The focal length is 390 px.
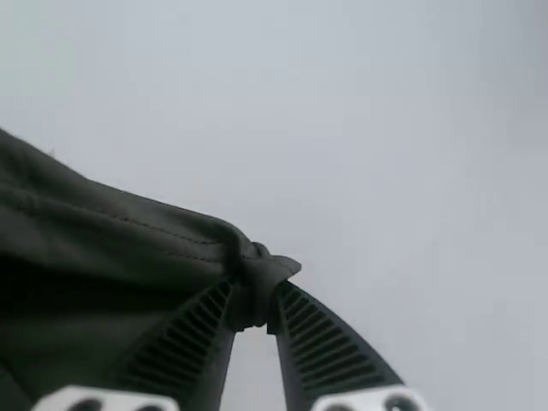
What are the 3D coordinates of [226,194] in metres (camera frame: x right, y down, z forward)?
(-0.052, -0.010, 0.359)

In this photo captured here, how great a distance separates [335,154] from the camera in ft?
1.237

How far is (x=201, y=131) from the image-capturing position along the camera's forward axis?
1.188ft

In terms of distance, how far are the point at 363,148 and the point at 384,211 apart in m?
0.065

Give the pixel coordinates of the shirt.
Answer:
[86, 265]

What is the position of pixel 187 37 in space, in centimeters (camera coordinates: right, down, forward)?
(-8.9, -16.1, 36.9)

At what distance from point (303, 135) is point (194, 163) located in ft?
0.352

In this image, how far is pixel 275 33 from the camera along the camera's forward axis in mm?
380

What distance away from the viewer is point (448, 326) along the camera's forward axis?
0.379 metres

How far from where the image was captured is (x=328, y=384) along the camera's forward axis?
0.085 metres

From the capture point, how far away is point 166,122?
36.1 centimetres

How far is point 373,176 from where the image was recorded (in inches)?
14.98

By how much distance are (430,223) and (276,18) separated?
25.3cm

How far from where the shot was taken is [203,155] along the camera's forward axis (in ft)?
1.179

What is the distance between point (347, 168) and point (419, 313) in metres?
0.158
